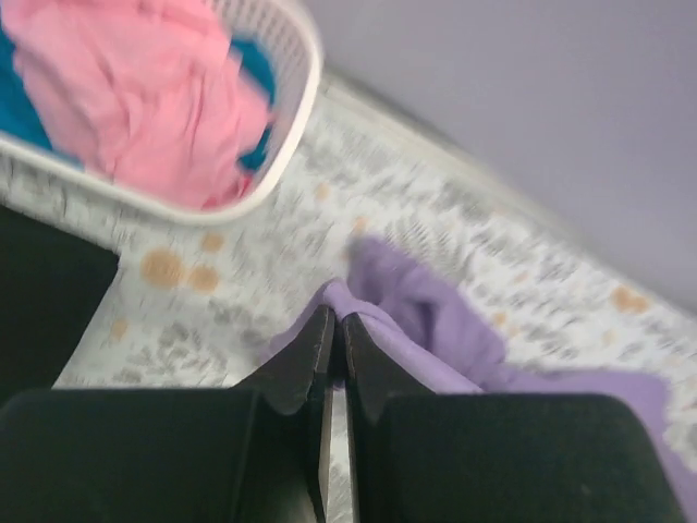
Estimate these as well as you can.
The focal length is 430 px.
Question: What is the distance between the camera and the spot at pixel column 281, row 35? Use a full sentence.
Answer: Seen from the camera, the spot at pixel column 281, row 35 lies at a depth of 38.5 centimeters.

Question: Okay, the spot at pixel column 445, row 442 versus the spot at pixel column 97, row 250: which one's closer to the camera? Use a full sentence.
Answer: Depth-wise, of the spot at pixel column 445, row 442 and the spot at pixel column 97, row 250, the nearer is the spot at pixel column 445, row 442.

Question: If I'm looking through this camera, how far away is the spot at pixel column 543, row 24? Use a full sentence.
Answer: From where the picture was taken, the spot at pixel column 543, row 24 is about 36.1 centimeters away.

Question: Camera-wise, the spot at pixel column 650, row 78 or the spot at pixel column 527, row 210, which is closer? Use a full sentence.
Answer: Looking at the spot at pixel column 650, row 78 and the spot at pixel column 527, row 210, the camera sits closer to the spot at pixel column 650, row 78.

Question: The spot at pixel column 626, row 21 is how far from the camera? Use a full sentence.
Answer: The spot at pixel column 626, row 21 sits 33.1 centimeters from the camera.

Question: how far away is the spot at pixel column 650, row 78 from the spot at pixel column 626, row 21
Use a full sentence.
Answer: Between the spot at pixel column 626, row 21 and the spot at pixel column 650, row 78, the distance is 6.9 centimeters.

Question: Please determine how far apart the spot at pixel column 543, row 24 and the spot at pixel column 445, row 442 are. Use a full sentence.
Answer: The actual distance between the spot at pixel column 543, row 24 and the spot at pixel column 445, row 442 is close to 42.9 centimeters.

